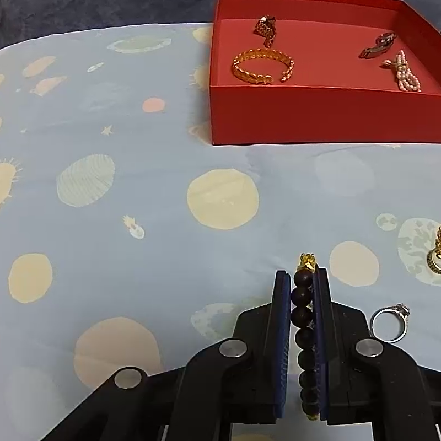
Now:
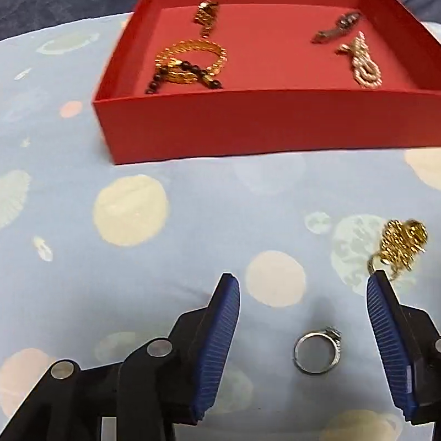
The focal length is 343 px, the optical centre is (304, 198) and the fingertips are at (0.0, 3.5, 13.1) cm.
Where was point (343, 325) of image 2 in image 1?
[410, 304]
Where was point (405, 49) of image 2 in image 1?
[438, 66]
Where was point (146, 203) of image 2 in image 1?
[239, 194]
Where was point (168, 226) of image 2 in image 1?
[260, 214]
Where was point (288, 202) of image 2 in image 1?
[361, 203]
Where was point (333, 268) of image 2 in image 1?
[400, 259]
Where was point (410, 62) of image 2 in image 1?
out of view
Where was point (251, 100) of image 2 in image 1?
[318, 95]
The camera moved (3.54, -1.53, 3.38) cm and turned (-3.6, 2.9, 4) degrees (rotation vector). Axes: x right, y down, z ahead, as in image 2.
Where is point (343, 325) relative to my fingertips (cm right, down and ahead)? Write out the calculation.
Same point in image 1: (410, 304)
Lens distortion: too large to triangulate
Depth by eye: about 15.3 cm
Right of the camera: about 1.8 cm
Down from the camera: about 6.0 cm
Offset = (right, down, depth) - fingertips = (1.8, 6.0, 15.3) - (0.0, 3.5, 13.1) = (1.8, 2.5, 2.2) cm
Would the fingertips close on that exact spot? no
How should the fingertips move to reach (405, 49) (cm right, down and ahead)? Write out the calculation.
Same point in image 1: (438, 66)
Lens distortion: too large to triangulate
Depth by eye: about 28.7 cm
Right of the camera: about 9.4 cm
Down from the camera: about -13.8 cm
Offset = (right, down, depth) - fingertips = (9.4, -13.8, 28.7) - (0.0, 3.5, 13.1) = (9.4, -17.3, 15.6) cm
Would the fingertips close on that exact spot? no
